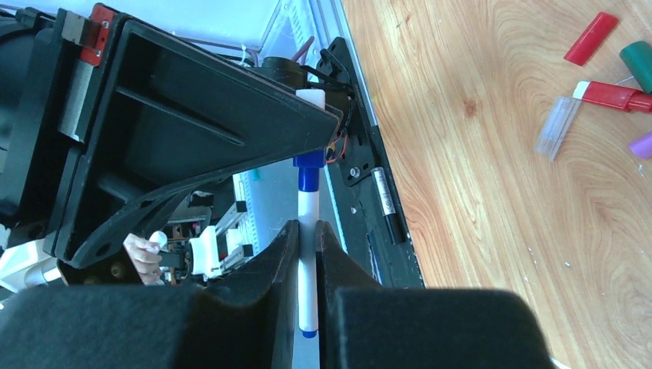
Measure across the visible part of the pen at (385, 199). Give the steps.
Actual size ≈ 9.0 cm
Endpoints: (375, 167), (399, 243)
Apparent size = √((399 − 375)² + (243 − 167)²) = 80 px
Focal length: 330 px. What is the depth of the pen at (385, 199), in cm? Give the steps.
Distance = focal length × actual size ÷ apparent size = 330 × 9.0 ÷ 80 = 37.1 cm
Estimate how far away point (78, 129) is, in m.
0.120
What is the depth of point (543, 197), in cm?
24.2
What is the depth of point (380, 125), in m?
0.392
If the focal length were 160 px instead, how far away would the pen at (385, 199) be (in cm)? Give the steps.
Distance = focal length × actual size ÷ apparent size = 160 × 9.0 ÷ 80 = 18.0 cm
